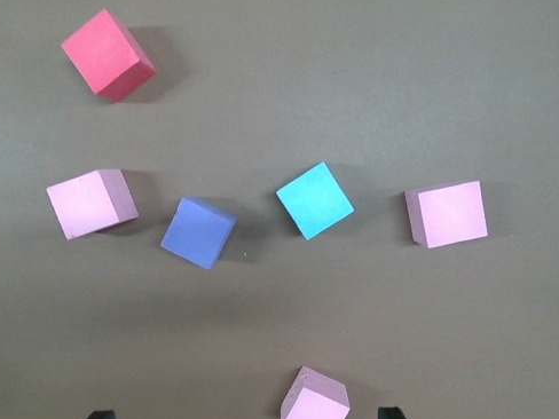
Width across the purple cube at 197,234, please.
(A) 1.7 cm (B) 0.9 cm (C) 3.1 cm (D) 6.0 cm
D
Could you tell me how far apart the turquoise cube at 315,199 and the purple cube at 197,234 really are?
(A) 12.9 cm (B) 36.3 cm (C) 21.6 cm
A
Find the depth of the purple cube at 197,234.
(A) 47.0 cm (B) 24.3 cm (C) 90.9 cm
A
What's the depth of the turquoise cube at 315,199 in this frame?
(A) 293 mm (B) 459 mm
B
